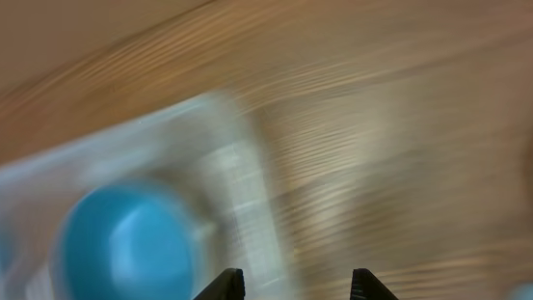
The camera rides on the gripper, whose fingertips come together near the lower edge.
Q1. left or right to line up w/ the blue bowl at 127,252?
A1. Left, I think.

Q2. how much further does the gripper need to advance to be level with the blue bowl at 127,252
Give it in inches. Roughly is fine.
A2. Roughly 10 inches ahead of the tips.

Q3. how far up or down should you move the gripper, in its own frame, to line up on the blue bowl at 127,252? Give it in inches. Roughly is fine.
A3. Go 7 inches down.

